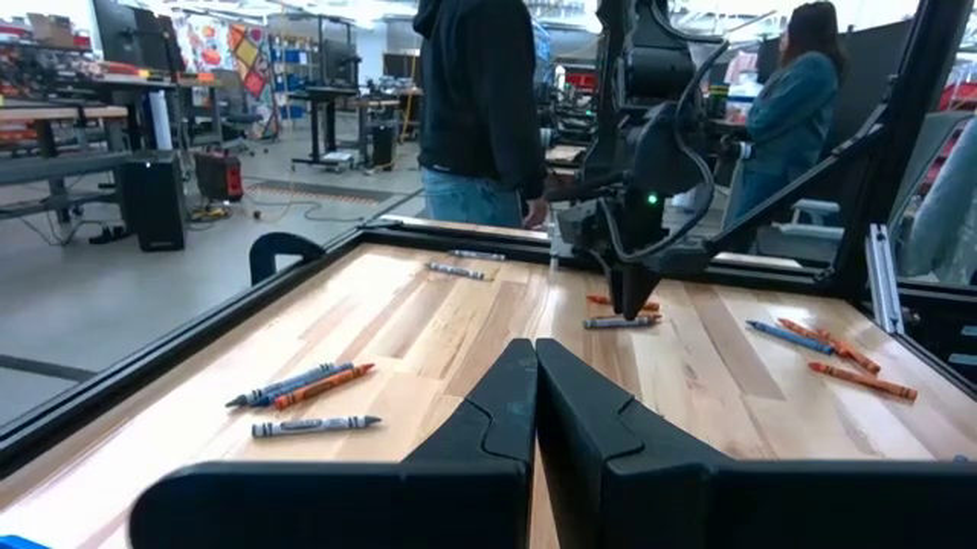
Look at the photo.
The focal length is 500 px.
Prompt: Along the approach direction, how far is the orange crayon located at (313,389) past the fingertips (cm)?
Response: 25.9 cm.

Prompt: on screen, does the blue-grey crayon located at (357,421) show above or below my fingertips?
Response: Below.

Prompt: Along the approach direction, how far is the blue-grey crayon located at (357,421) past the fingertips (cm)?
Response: 21.9 cm.

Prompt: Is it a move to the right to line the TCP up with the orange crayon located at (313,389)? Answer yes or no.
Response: No.

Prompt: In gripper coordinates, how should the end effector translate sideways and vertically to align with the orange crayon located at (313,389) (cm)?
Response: Left by 16.0 cm, then down by 17.2 cm.

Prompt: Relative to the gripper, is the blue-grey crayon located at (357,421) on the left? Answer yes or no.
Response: Yes.

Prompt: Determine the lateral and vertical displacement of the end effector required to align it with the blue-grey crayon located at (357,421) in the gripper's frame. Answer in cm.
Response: Left by 11.3 cm, then down by 17.5 cm.

